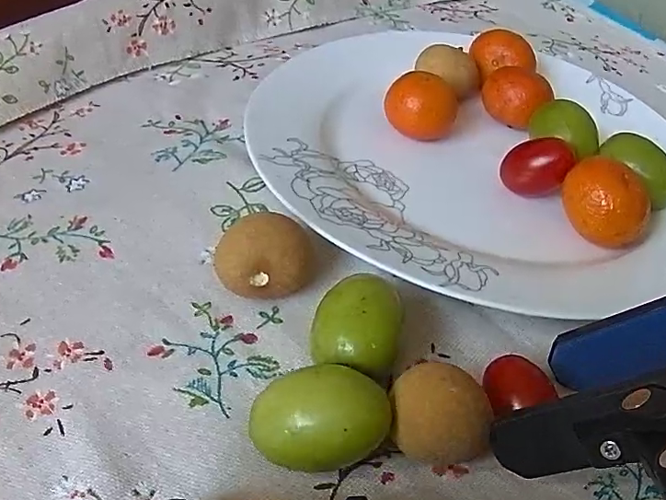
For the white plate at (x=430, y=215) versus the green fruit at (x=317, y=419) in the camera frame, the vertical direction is up.
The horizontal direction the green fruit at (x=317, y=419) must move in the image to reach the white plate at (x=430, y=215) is right.
